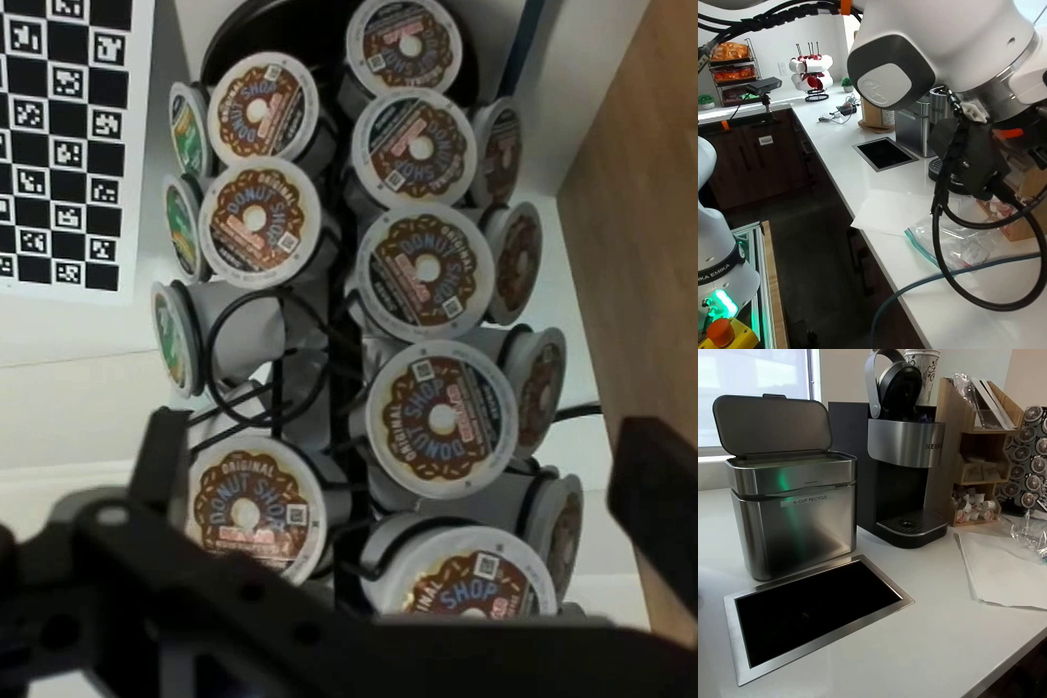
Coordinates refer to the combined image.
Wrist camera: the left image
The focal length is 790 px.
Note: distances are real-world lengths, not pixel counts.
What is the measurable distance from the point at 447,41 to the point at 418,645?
0.991 ft

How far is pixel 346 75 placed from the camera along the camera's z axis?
33.9cm

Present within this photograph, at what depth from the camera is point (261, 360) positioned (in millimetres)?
298

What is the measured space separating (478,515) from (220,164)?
0.184 meters

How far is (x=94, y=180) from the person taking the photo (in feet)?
1.385

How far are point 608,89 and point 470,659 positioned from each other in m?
0.411

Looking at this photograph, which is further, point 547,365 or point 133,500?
point 547,365

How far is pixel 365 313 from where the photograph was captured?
278 mm

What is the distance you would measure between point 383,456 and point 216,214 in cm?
11.7

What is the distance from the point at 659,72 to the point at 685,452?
0.296m

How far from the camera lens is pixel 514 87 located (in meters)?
0.417

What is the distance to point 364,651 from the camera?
81 mm

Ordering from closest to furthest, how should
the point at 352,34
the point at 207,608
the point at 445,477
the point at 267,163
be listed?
the point at 207,608 → the point at 445,477 → the point at 267,163 → the point at 352,34

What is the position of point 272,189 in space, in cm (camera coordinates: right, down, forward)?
(-2.8, -5.9, 29.2)

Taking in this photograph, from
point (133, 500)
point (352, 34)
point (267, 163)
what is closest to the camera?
point (133, 500)

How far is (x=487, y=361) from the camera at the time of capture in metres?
0.264

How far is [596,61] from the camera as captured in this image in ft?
1.403

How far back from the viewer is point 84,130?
403mm

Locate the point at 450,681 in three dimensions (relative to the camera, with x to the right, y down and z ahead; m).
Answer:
(0.010, 0.034, 0.082)

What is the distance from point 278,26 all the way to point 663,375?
241 millimetres

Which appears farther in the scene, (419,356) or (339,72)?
(339,72)

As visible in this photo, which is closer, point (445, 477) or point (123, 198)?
point (445, 477)

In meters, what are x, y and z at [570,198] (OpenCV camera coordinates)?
(0.132, -0.090, 0.497)
